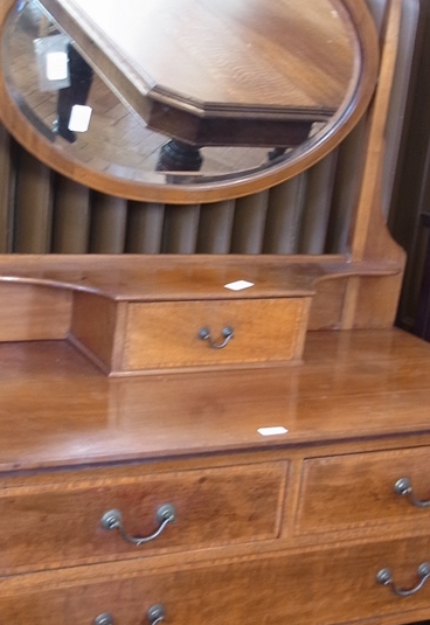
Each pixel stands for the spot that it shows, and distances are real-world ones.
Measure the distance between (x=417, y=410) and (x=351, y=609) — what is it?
0.34 metres

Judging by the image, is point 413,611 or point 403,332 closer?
point 413,611

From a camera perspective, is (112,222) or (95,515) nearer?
(95,515)

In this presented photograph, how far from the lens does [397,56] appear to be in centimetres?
218

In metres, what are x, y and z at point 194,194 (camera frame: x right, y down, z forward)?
(-0.04, -0.21, 2.02)

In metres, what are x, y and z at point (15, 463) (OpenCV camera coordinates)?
(-0.26, 0.19, 1.43)

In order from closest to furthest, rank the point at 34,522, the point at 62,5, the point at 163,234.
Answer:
the point at 34,522
the point at 62,5
the point at 163,234

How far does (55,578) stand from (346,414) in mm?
519

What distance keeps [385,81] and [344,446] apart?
760 mm

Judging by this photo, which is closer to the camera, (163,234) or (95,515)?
(95,515)

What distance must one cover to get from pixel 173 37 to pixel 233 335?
51cm

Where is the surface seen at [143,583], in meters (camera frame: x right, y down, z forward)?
(-0.10, 0.39, 1.59)

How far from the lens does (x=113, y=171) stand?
193cm

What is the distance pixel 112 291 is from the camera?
1800 mm

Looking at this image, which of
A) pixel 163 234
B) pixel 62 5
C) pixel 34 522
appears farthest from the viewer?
pixel 163 234

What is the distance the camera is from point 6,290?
1.88 metres

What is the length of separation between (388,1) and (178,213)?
0.54m

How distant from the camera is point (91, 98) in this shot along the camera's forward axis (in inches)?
73.2

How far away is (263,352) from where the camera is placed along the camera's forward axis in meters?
1.92

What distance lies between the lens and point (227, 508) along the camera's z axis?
1623 millimetres

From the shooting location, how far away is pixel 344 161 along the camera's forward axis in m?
2.22

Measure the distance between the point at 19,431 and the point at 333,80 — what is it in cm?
91

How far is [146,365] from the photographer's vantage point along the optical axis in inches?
71.2
